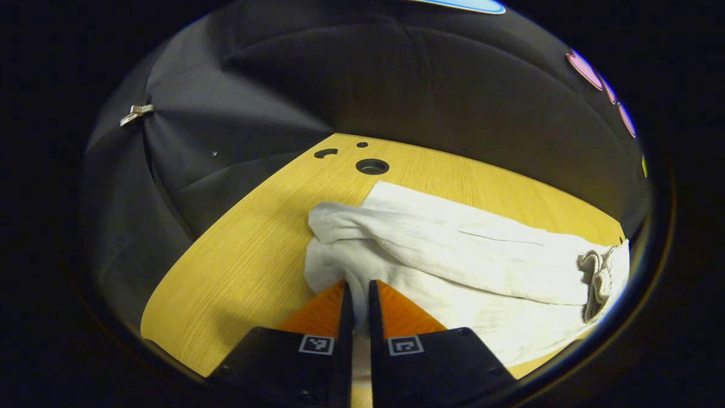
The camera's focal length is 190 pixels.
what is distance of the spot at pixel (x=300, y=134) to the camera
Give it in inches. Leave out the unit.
16.6
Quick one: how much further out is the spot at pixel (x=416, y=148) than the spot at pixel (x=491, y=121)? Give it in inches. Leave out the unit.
5.2
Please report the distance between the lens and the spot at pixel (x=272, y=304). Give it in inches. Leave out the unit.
4.8
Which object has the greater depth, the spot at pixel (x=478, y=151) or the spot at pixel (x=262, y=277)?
spot at pixel (x=478, y=151)
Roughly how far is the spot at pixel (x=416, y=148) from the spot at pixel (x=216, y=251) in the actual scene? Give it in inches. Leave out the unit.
15.8
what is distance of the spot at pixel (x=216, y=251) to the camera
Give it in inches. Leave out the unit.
6.0
